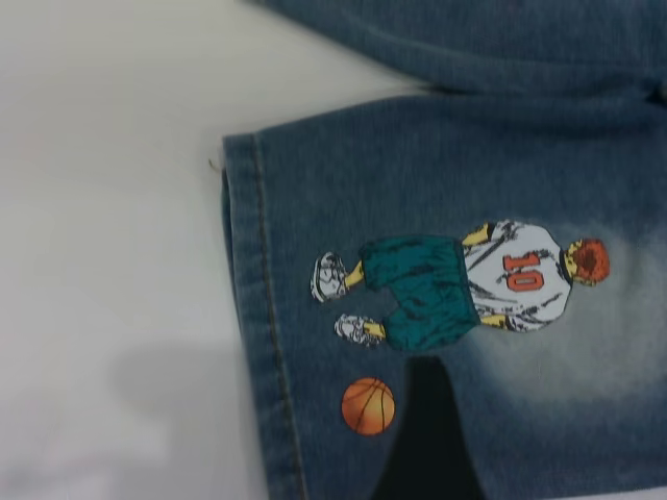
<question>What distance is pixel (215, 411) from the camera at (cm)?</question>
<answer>The depth is 27.6cm.</answer>
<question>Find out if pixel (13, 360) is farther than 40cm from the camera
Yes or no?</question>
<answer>No.</answer>
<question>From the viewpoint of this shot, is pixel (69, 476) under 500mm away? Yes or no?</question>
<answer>Yes.</answer>
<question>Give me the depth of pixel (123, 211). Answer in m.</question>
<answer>0.293m from the camera.</answer>
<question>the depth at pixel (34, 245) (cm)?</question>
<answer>Roughly 28.3cm from the viewpoint.</answer>
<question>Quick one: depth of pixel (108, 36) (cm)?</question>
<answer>Depth: 30.9cm.</answer>
